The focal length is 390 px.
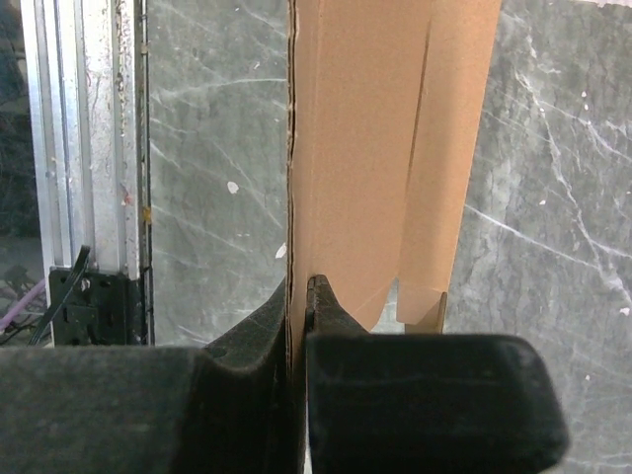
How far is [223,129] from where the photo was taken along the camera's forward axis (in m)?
0.328

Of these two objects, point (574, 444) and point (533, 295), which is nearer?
point (533, 295)

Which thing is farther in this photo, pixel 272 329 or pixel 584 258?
pixel 584 258

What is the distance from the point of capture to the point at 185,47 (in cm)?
31.2

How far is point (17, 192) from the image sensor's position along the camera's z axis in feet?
1.113

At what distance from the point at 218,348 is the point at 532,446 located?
0.202 ft

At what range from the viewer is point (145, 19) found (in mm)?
307

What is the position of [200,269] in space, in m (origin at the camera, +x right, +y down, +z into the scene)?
(-0.113, 0.032, 0.358)

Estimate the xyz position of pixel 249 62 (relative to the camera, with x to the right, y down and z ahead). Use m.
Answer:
(-0.060, -0.139, 0.314)

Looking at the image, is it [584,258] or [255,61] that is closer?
[255,61]

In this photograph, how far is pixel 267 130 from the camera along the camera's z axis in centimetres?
32.8

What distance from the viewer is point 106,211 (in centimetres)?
34.5

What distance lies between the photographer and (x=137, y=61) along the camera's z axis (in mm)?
315

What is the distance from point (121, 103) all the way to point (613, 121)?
0.414m

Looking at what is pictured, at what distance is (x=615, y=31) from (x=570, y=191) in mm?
129

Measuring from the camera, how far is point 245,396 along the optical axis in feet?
0.157

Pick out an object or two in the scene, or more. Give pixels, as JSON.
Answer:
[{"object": "single cardboard wall", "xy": [385, 148]}]

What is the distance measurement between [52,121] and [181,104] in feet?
0.365
